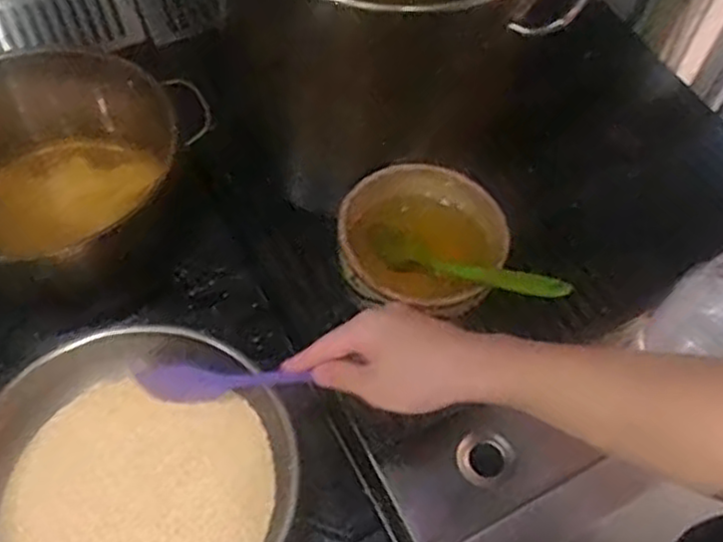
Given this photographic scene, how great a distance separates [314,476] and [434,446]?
0.195 metres

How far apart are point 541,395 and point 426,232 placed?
25.8 centimetres

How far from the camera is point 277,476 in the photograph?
24.33 inches

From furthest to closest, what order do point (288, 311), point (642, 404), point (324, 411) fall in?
point (288, 311) → point (324, 411) → point (642, 404)

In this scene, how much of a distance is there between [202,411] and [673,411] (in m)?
0.382

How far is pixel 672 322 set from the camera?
0.735m

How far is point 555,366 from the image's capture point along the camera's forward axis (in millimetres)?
497

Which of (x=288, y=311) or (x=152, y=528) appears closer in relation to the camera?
(x=152, y=528)

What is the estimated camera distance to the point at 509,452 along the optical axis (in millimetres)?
718

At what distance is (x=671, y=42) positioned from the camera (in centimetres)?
107.2

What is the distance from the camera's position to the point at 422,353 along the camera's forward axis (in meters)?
0.529

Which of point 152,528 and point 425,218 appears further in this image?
point 425,218

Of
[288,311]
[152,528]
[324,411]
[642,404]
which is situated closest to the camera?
[642,404]

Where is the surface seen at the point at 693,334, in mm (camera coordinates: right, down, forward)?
(326, 62, 726)

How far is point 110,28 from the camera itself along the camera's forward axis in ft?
2.714

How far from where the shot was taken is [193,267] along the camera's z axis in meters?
0.764

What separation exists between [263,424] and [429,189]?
267 mm

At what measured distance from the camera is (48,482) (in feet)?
2.014

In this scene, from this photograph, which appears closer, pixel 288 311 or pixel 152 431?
pixel 152 431

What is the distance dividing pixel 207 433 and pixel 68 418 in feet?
0.411

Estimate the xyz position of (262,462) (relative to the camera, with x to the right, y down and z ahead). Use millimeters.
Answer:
(-84, 163, 627)

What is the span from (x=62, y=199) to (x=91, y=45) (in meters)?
0.175

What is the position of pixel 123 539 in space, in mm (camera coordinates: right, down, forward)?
(-188, 212, 584)
